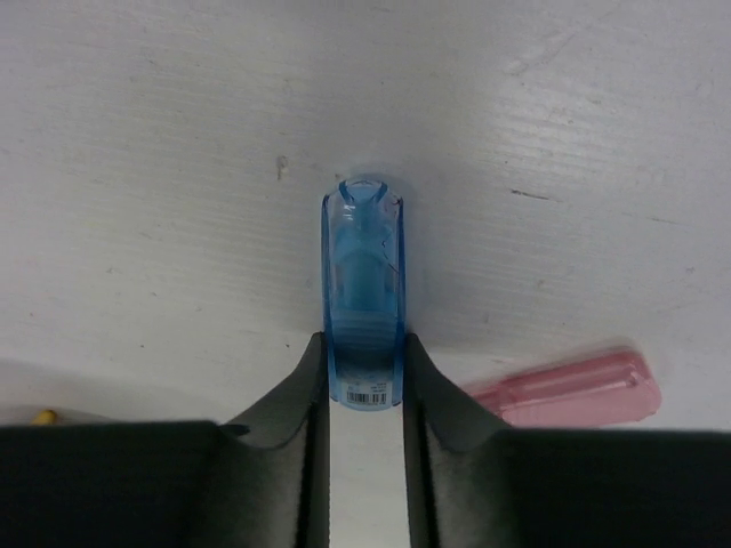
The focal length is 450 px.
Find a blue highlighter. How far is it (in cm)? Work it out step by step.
Location: (363, 273)
Edge pixels: (323, 295), (404, 293)
Size in the image = √((404 - 323)² + (295 - 293)²) = 81 px
Physical size ≈ 2.3 cm
Depth = focal length × physical size / size in the image = 450 × 2.3 / 81 = 12.8 cm
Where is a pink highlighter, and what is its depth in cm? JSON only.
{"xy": [602, 388], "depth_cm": 14.2}
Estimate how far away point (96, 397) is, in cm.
19.1
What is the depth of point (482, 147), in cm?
10.7
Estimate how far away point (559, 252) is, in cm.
12.3
